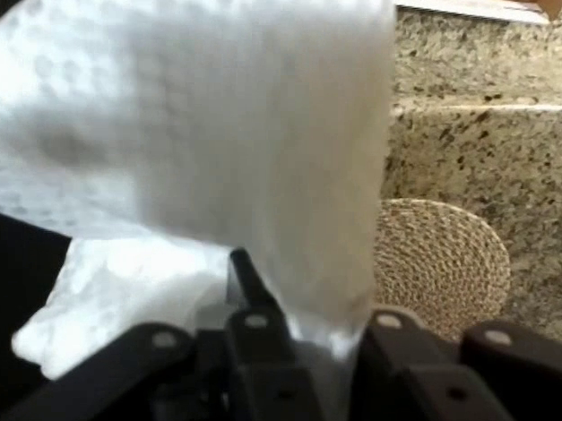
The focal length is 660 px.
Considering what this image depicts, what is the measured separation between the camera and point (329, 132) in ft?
0.453

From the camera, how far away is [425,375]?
4.20 inches

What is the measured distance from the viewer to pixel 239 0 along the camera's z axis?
135 mm

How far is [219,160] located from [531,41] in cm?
74.0

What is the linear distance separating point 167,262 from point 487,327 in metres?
0.079

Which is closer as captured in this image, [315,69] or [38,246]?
[315,69]

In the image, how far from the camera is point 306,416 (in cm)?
9.4

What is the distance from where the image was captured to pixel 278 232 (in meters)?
0.144

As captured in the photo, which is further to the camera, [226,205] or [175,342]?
[226,205]

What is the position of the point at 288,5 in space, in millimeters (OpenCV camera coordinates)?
(1, -40, 134)

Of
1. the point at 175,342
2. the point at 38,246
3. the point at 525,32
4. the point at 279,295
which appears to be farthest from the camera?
the point at 38,246

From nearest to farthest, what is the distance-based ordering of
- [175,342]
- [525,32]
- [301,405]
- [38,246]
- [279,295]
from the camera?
[301,405] → [175,342] → [279,295] → [525,32] → [38,246]

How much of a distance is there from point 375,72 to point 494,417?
0.072 m

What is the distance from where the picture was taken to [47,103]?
147mm

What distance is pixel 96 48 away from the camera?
14.2cm

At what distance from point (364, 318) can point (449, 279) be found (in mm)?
769

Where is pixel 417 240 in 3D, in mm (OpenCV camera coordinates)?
(158, 37, 822)

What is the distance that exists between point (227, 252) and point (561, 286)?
0.854m

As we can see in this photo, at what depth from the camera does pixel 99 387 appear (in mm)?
102

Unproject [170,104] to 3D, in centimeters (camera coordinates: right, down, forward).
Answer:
(-2.5, -2.4, 14.6)

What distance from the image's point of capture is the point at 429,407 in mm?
99

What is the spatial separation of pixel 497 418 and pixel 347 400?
0.048 meters

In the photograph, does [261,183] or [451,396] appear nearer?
[451,396]
